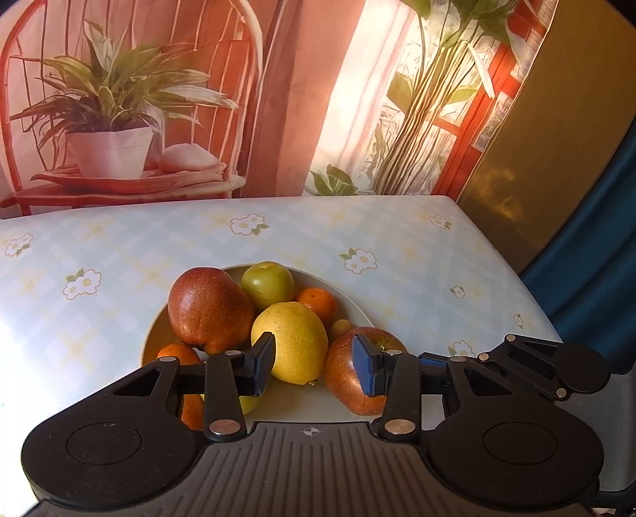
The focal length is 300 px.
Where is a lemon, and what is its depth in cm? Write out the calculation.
Position in the image: (299, 331)
Edges: (269, 306), (316, 378)
Apparent size = √((316 - 269)² + (378 - 306)²) = 86 px
Physical size ≈ 6.1 cm
Distance = focal length × physical size / apparent size = 300 × 6.1 / 86 = 21.3 cm
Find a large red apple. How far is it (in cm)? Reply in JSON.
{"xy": [210, 313], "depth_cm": 19.2}
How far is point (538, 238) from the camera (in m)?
0.622
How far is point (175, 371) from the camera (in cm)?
8.3
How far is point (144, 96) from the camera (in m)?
0.290
